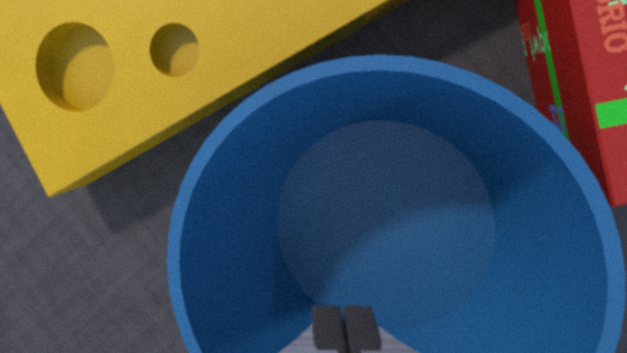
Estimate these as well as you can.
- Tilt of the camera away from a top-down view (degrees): 14 degrees
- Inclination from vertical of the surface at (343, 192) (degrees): 90 degrees
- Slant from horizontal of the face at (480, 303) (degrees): 63 degrees
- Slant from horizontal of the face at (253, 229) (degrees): 66 degrees
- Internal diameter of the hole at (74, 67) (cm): 3.9 centimeters
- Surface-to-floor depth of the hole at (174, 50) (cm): 0.9 centimeters
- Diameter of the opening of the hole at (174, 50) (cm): 2.2 centimeters
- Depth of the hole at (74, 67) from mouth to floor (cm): 1.1 centimeters
